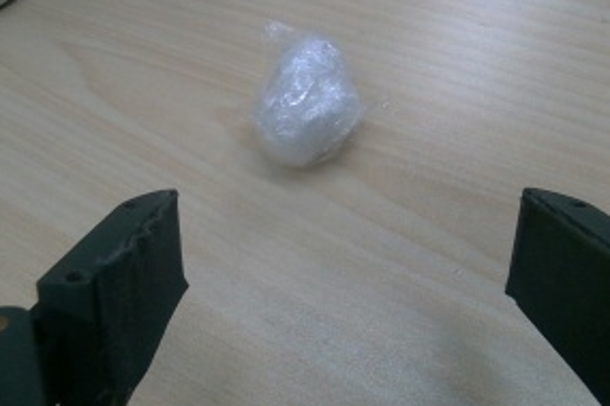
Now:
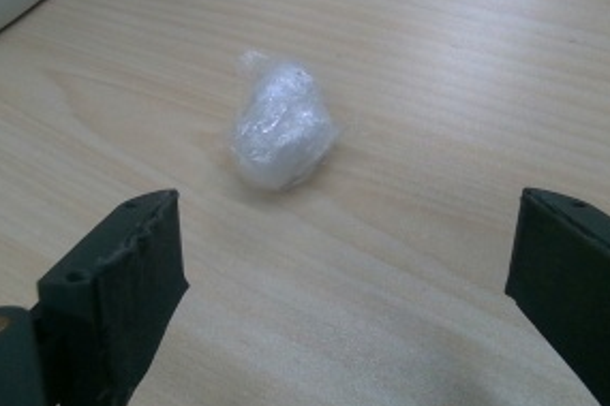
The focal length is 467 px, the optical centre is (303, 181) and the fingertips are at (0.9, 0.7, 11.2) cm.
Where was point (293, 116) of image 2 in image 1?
[320, 89]
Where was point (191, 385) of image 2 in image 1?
[216, 365]
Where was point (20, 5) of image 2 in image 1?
out of view
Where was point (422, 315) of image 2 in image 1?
[454, 297]
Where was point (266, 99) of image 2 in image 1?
[292, 72]
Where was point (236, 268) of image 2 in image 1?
[259, 246]
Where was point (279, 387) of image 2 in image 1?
[307, 370]
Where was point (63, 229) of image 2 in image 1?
[79, 204]
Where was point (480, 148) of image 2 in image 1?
[510, 127]
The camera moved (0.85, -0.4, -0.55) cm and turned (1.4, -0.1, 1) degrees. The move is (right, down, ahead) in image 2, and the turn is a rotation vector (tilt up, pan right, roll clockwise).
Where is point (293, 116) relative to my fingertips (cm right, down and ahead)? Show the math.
In image 1: (320, 89)
Lens distortion: small
Without the rotation = (320, 89) rotated by (-1.4, 0.1, -1) degrees = (319, 101)
Parallax in x = 319 - 293 = 26 px
Pixels from centre = 319 - 303 = 16 px
Depth = (focal length · move right - pixels from centre · move ahead) / parallax = (467 · 0.85 - 16 · (-0.55)) / 26 = (396.95 - (-8.8)) / 26 = 405.75 / 26 = 15.6 cm
Right of the camera = (x - centre x) · depth / focal length = (293 - 303) · 15.6 / 467 = -0.3 cm
Down from the camera = (y - centre y) · depth / focal length = (116 - 181) · 15.6 / 467 = -2.2 cm
From the fingertips = (right, down, depth) - fingertips = (-0.3, -2.2, 15.6) - (0.9, 0.7, 11.2) = (-1.2, -2.9, 4.4) cm
If I closed now, would that point be between the fingertips? no
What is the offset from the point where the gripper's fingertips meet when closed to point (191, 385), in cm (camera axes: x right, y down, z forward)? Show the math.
In image 1: (216, 365)
Lens distortion: small
Without the rotation = (216, 365) rotated by (-1.4, 0.1, -1) degrees = (219, 380)
Parallax in x = 219 - 191 = 28 px
Pixels from centre = 219 - 303 = -84 px
Depth = (focal length · move right - pixels from centre · move ahead) / parallax = (467 · 0.85 - (-84) · (-0.55)) / 28 = (396.95 - 46.2) / 28 = 350.75 / 28 = 12.5 cm
Right of the camera = (x - centre x) · depth / focal length = (191 - 303) · 12.5 / 467 = -3.0 cm
Down from the camera = (y - centre y) · depth / focal length = (385 - 181) · 12.5 / 467 = 5.5 cm
From the fingertips = (right, down, depth) - fingertips = (-3.0, 5.5, 12.5) - (0.9, 0.7, 11.2) = (-3.9, 4.8, 1.3) cm
If I closed now, would that point be between the fingertips? no
